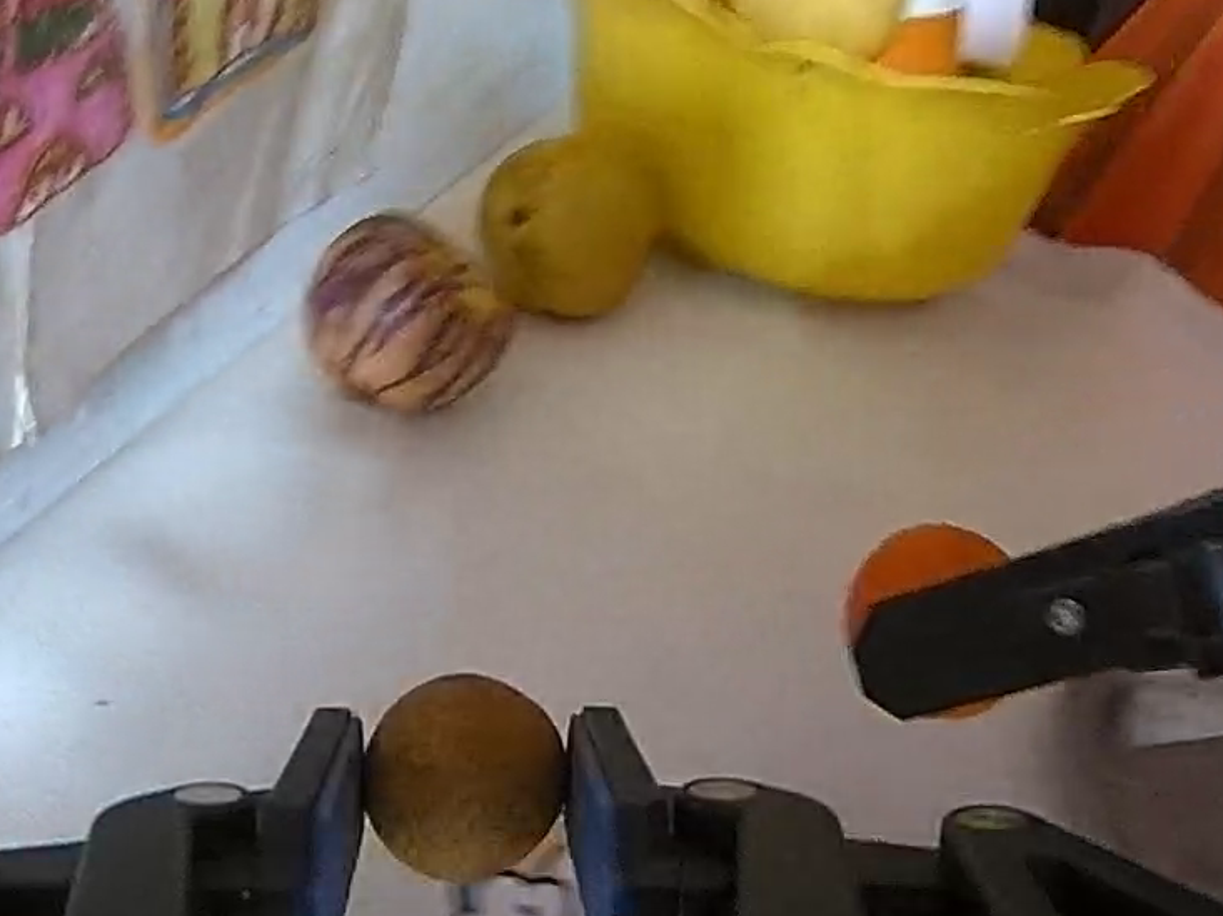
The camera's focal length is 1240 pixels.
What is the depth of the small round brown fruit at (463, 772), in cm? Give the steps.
Physical size ≈ 2.4 cm
Edge pixels: (463, 674), (463, 883)
Size in the image = 883 − 674 = 209 px
Depth = focal length × physical size ÷ size in the image = 1240 × 2.4 ÷ 209 = 14.2 cm
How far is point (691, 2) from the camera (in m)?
0.340
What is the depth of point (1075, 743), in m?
0.237
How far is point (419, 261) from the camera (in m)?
0.301
